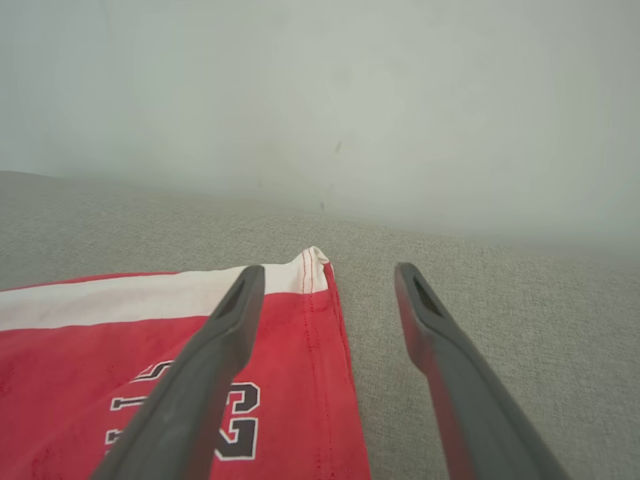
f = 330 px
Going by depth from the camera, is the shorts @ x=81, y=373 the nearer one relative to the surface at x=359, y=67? Yes.
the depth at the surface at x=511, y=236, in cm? Approximately 36.4 centimetres.
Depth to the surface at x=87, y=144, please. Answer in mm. Approximately 516 millimetres.
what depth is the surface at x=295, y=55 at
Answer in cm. Approximately 33.1 centimetres.
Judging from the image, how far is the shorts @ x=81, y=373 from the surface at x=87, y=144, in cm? Approximately 47.6 centimetres.
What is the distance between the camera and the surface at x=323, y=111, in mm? Approximately 356 millimetres.
